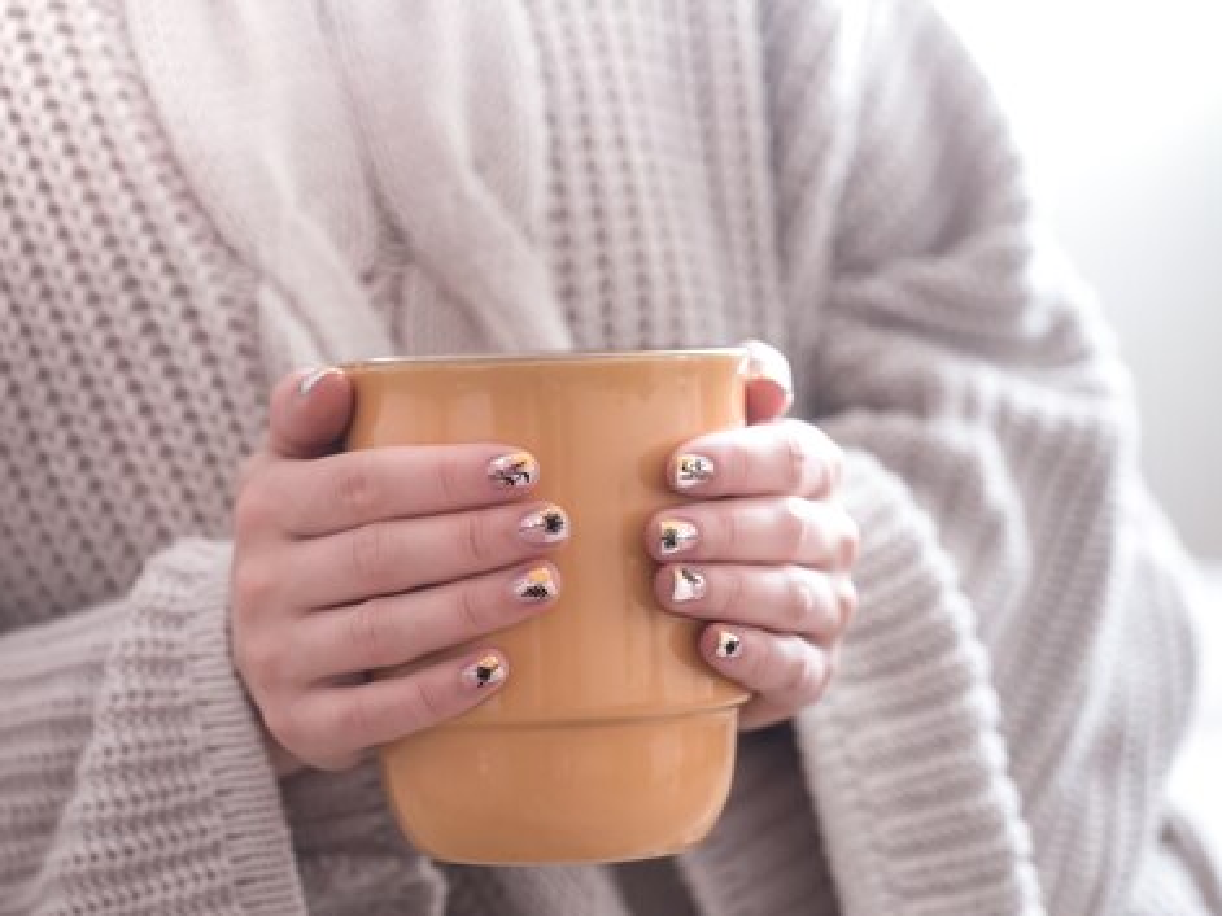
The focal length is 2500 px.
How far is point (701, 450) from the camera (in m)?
0.566
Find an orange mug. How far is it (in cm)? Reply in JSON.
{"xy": [608, 634], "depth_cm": 55.9}
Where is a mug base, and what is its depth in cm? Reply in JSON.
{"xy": [564, 787], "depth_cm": 55.9}
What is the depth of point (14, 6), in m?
0.731
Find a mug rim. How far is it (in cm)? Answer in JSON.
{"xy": [548, 356], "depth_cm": 54.6}
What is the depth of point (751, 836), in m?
0.764
